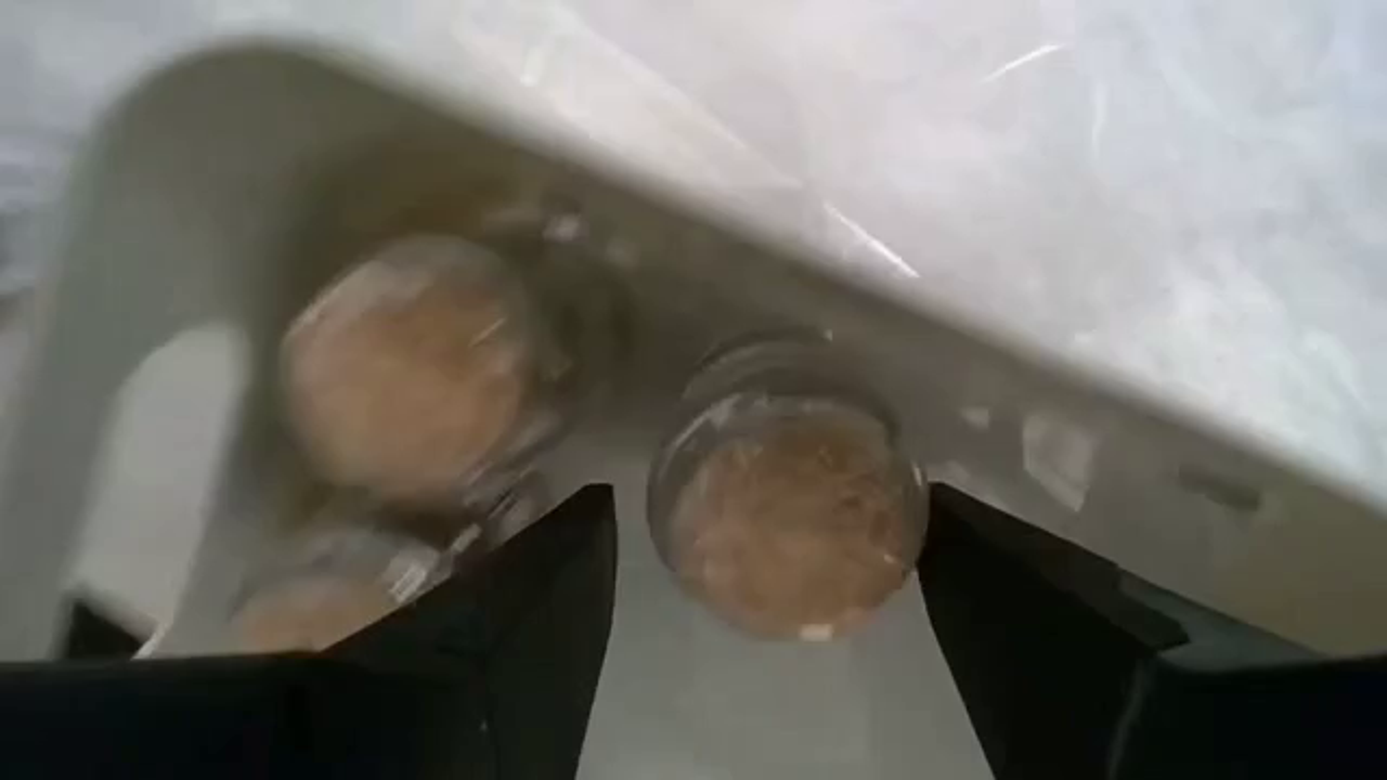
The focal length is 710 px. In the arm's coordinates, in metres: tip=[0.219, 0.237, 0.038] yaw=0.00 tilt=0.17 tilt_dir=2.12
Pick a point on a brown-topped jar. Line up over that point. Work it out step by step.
Brown-topped jar: pixel (785, 503)
Spot straight below the gripper: (772, 512)
Error right in the picture ≈ 0.001 m
Error up in the picture ≈ 0.008 m
Picture right, in the arm's axes = (cos(yaw), sin(yaw)) = (cos(0.00), sin(0.00)) = (1.000, 0.000)
Picture up, in the arm's axes = (-sin(yaw), cos(yaw)) = (0.000, 1.000)
Move = error right × picture right + error up × picture up = 0.001 × (1.000, 0.000) + 0.008 × (0.000, 1.000) = (0.001, 0.008) m
New position = tip + move = (0.219, 0.237) + (0.001, 0.008) = (0.220, 0.245) m
Length of the move = √(0.001² + 0.008²) = 0.008 m
Lined up to begin with (within 0.02 m)? 0.008 < 0.02, so yes
